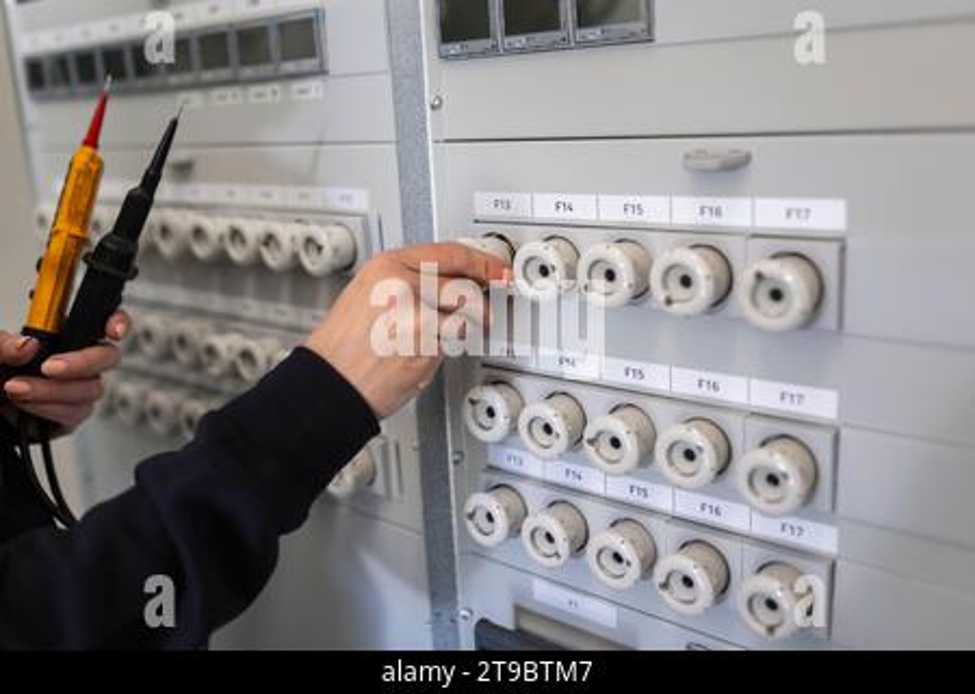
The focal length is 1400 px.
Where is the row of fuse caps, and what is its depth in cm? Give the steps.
Pixel: (666, 276)
Opposite edges: (462, 241), (822, 298)
Size in the image = sqrt((822 - 462)**2 + (298 - 241)**2) = 364 px
Actual size ~ 19.2 cm
Depth = focal length * actual size / size in the image = 1400 * 19.2 / 364 = 73.8 cm
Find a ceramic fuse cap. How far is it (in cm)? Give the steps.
Pixel: (690, 280)
Opposite edges: (651, 289), (731, 272)
Size in the image = sqrt((731 - 651)**2 + (289 - 272)**2) = 82 px
Actual size ~ 4.3 cm
Depth = focal length * actual size / size in the image = 1400 * 4.3 / 82 = 73.4 cm
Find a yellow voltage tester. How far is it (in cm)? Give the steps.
Pixel: (68, 233)
Opposite edges: (40, 339), (109, 79)
Size in the image = sqrt((109 - 40)**2 + (339 - 79)**2) = 269 px
Actual size ~ 16.7 cm
Depth = focal length * actual size / size in the image = 1400 * 16.7 / 269 = 86.9 cm
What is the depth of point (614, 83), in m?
0.756
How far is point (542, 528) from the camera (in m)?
0.832
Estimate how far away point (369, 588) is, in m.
1.000
